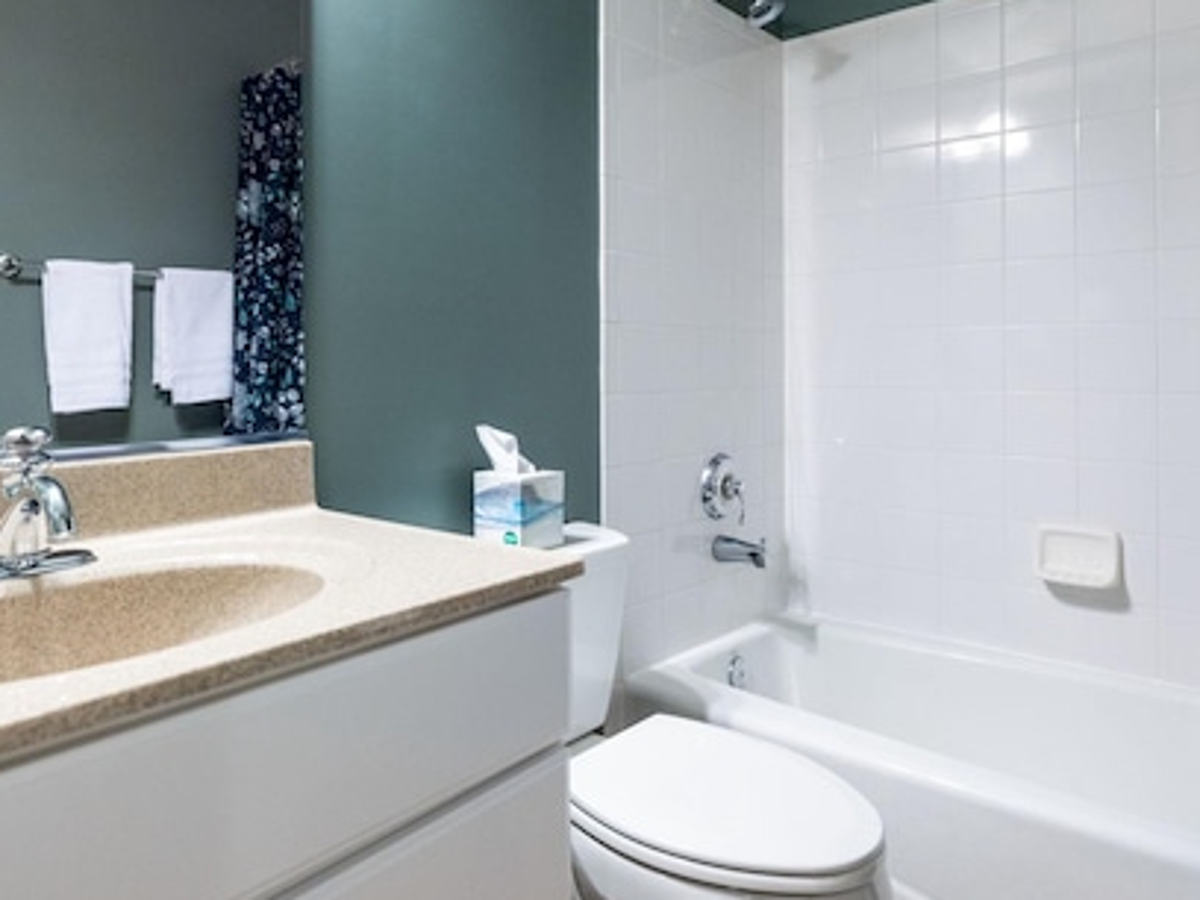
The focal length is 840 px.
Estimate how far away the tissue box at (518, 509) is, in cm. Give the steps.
Edge pixels: (472, 509), (565, 509)
Physical size ≈ 15.7 cm
Apparent size = 565 − 472 = 93 px
Depth = focal length × physical size / apparent size = 840 × 15.7 / 93 = 141.8 cm
